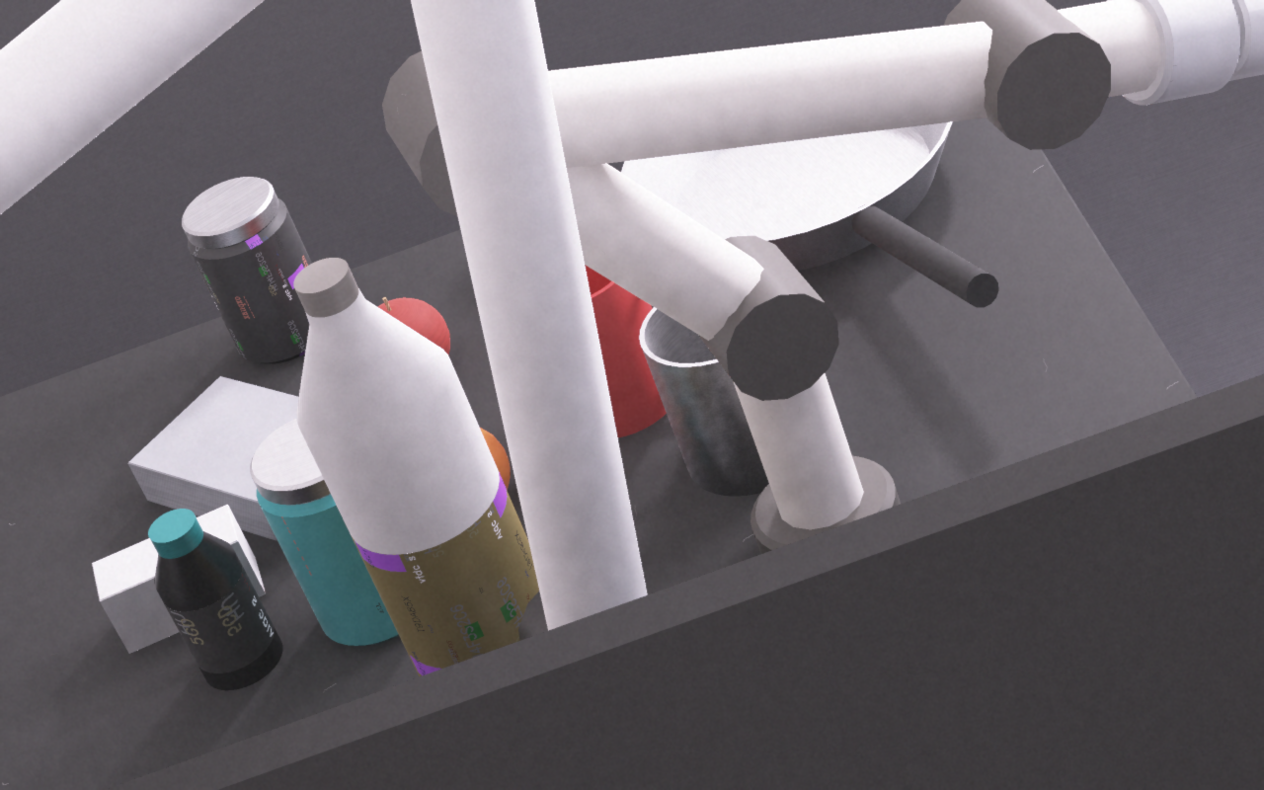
Guess how far the bottle seen at <410, 475> is from the lens. Report lengths in m. Digits only. 1.40
Of the jar seen at <251, 267> and the spot at <302, 565>, which sits deeper in the scene? jar seen at <251, 267>
Looking at this photo, what's the depth of the spot at <805, 182> (m)? Digits only. 1.88
please estimate depth for the spot at <689, 14>
Report lengths in m. Digits only. 4.01
Report the depth value at the spot at <217, 384>. Report lengths in m. Digits only. 1.85
Quick one: depth of the spot at <275, 353> (m)? Digits only. 1.90
